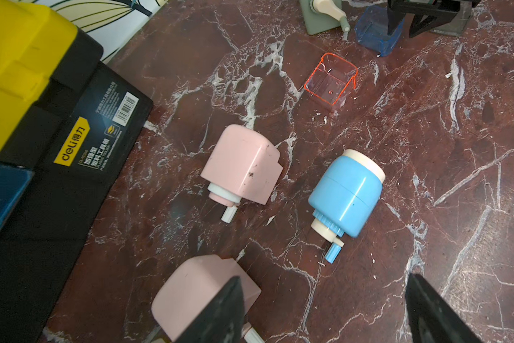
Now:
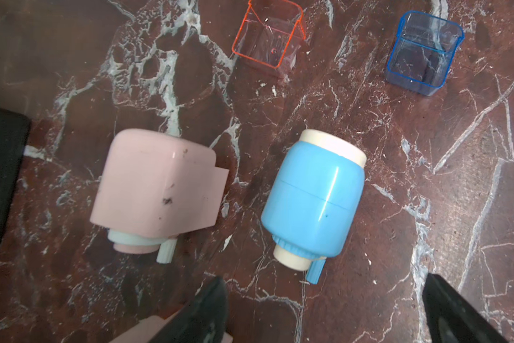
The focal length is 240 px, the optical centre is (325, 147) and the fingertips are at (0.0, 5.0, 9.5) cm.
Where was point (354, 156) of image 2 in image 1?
[378, 174]
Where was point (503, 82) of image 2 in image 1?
[499, 150]
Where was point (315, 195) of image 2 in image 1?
[348, 189]
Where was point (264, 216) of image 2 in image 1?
[312, 196]
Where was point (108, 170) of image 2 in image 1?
[218, 146]
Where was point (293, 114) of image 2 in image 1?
[336, 139]
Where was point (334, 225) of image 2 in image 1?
[357, 212]
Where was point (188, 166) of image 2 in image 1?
[266, 156]
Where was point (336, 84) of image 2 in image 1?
[371, 124]
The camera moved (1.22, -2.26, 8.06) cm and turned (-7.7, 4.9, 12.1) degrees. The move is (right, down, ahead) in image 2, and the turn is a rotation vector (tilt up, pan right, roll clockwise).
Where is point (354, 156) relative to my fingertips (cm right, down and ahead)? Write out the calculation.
Same point in image 1: (378, 174)
Lens distortion: small, but non-square pixels can throw off triangulation
Depth: about 14.9 cm
Right of the camera = (x - centre x) * depth / focal length = (354 - 325) * 14.9 / 240 = 1.8 cm
Down from the camera = (y - centre y) * depth / focal length = (156 - 147) * 14.9 / 240 = 0.6 cm
Offset = (right, down, depth) - fingertips = (1.8, 0.6, 14.9) - (0.0, 5.0, 9.5) = (1.8, -4.4, 5.4) cm
Would the fingertips close on that exact spot? no
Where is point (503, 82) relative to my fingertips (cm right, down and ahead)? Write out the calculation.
Same point in image 1: (499, 150)
Lens distortion: small
Without the rotation = (499, 150) rotated by (7.7, -4.9, -12.1) degrees = (466, 85)
Shift in x = 466 - 503 = -37 px
Pixels from centre = 466 - 325 = 141 px
Depth = (focal length * move right - pixels from centre * move ahead) / shift = (240 * 1.22 - 141 * 8.06) / (-37) = (292.8 - 1136.46) / (-37) = -843.66 / (-37) = 22.8 cm
Right of the camera: about 16.9 cm
Down from the camera: about -5.8 cm
Offset = (right, down, depth) - fingertips = (16.9, -5.8, 22.8) - (0.0, 5.0, 9.5) = (16.9, -10.8, 13.3) cm
Would the fingertips close on that exact spot? no
